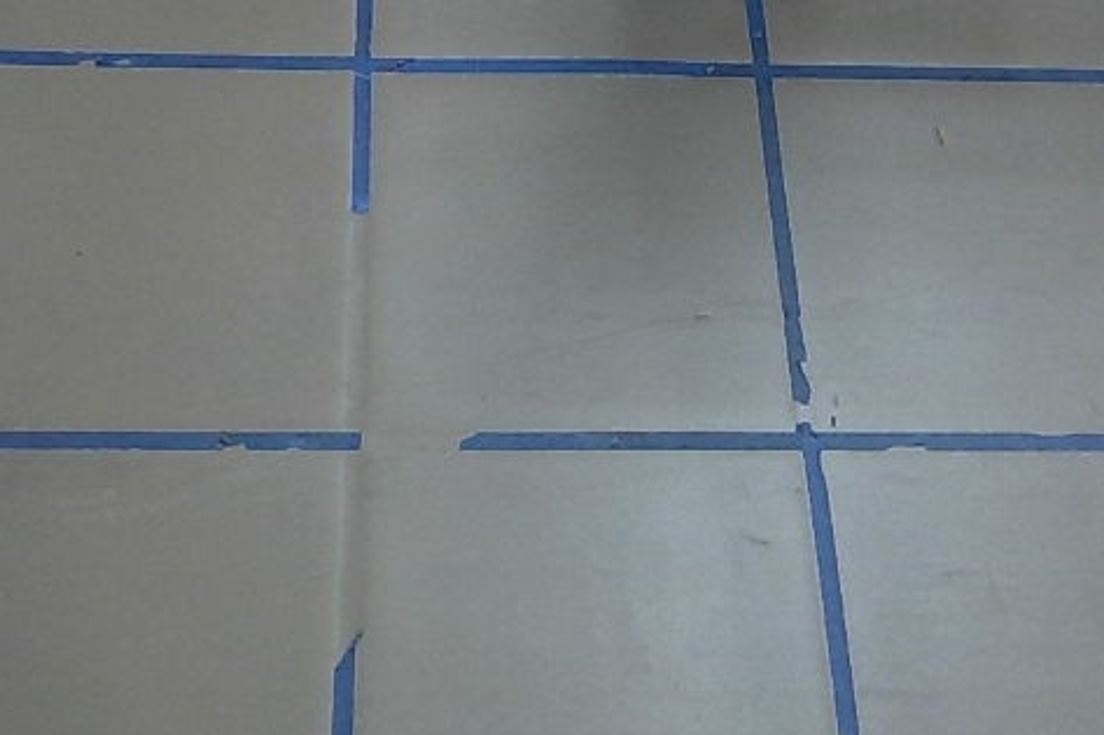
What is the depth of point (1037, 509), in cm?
85.2
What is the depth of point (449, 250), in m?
0.908
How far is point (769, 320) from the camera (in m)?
0.899
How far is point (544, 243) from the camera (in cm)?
91.1
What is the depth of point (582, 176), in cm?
93.5
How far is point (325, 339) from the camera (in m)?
0.876
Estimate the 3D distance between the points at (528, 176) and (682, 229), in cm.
9.4
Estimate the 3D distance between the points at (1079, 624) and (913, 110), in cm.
31.0
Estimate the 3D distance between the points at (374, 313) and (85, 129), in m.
0.206
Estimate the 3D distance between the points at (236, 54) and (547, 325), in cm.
25.1
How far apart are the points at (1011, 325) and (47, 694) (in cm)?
54.4
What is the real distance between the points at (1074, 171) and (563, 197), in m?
0.302
